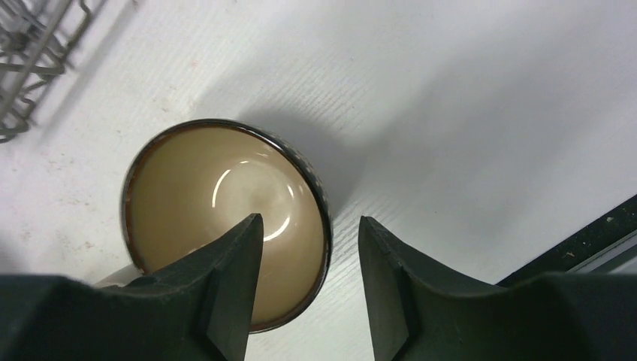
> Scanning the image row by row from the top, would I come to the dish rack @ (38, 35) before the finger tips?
Yes.
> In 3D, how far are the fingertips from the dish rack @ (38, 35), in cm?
Something like 22.9 centimeters.
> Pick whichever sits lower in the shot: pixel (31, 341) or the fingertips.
Pixel (31, 341) is lower in the shot.
